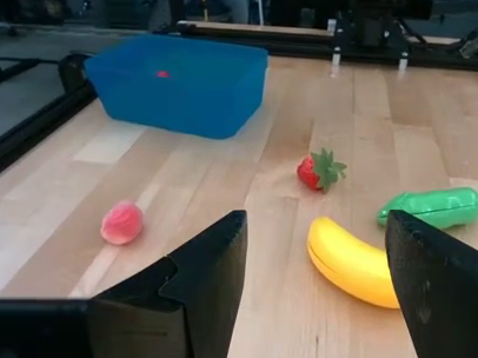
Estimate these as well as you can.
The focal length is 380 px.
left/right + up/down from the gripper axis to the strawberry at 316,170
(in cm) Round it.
To line the gripper up with the strawberry at 316,170 in its own frame, it should move 2 cm right and 7 cm down.

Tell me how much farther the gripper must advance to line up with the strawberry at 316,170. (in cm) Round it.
Only counting the approach direction, the strawberry at 316,170 is forward of the fingertip plane by 22 cm.

